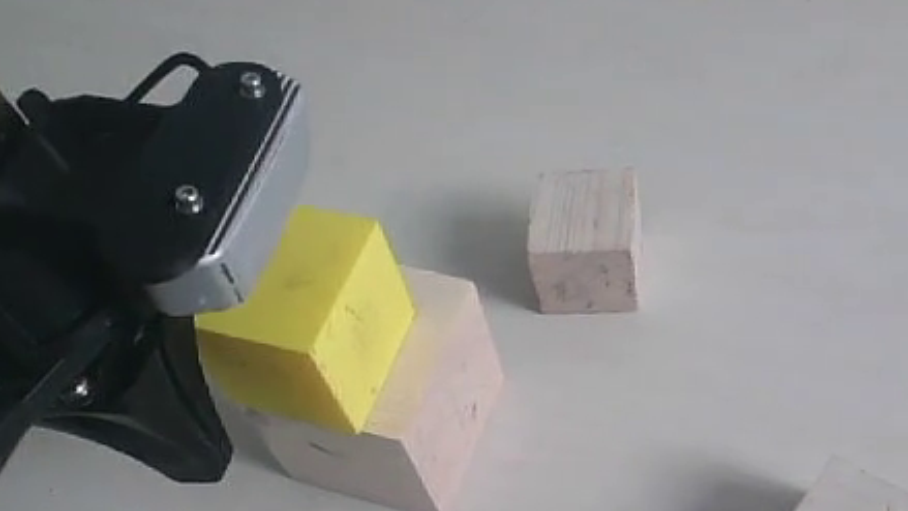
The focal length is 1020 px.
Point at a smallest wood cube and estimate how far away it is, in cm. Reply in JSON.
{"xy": [584, 238], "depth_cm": 46.8}
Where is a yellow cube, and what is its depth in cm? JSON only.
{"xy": [309, 350], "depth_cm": 35.0}
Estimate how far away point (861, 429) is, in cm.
44.7
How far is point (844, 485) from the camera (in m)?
0.392
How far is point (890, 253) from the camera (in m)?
0.495
